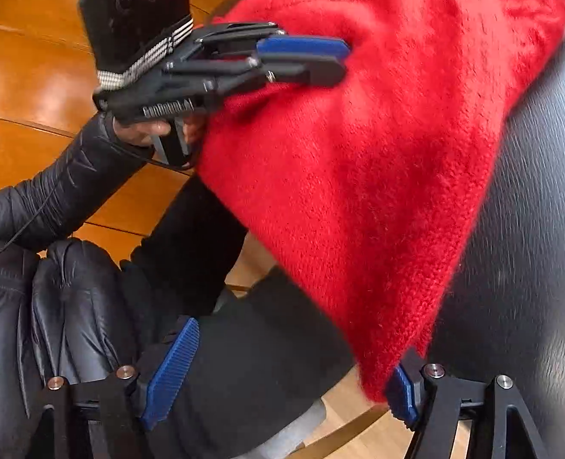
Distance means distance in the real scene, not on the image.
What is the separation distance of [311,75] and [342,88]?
1.7cm

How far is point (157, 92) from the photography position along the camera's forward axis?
0.113m

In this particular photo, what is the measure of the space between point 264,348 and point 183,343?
0.564 ft

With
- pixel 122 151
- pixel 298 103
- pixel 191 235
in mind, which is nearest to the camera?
pixel 298 103

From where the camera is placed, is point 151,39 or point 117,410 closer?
point 117,410

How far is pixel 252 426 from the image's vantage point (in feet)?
0.727

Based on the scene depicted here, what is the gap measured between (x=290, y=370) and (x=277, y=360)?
1.6 cm

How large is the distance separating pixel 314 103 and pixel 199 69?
0.063 meters

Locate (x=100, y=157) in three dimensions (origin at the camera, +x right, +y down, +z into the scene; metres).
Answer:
(-0.179, -0.074, 0.209)

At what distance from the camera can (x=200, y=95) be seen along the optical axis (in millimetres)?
111

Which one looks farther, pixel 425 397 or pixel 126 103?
pixel 126 103

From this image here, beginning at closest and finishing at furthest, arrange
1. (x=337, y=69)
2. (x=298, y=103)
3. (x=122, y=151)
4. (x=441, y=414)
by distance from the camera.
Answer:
(x=441, y=414), (x=337, y=69), (x=298, y=103), (x=122, y=151)

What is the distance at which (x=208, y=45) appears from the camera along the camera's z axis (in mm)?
144

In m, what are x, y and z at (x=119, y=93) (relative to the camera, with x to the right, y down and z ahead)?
(-0.095, -0.082, 0.119)

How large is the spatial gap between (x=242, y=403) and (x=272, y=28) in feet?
1.074

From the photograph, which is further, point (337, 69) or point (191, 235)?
point (191, 235)

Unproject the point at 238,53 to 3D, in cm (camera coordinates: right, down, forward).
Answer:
(-2.9, -12.0, 14.9)

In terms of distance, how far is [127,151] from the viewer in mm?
207

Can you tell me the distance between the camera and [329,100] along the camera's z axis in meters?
0.123

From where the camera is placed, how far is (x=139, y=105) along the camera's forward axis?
0.114 meters

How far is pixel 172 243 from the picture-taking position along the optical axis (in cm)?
36.0

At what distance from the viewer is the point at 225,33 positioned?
147 mm

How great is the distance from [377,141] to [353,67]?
4.7cm
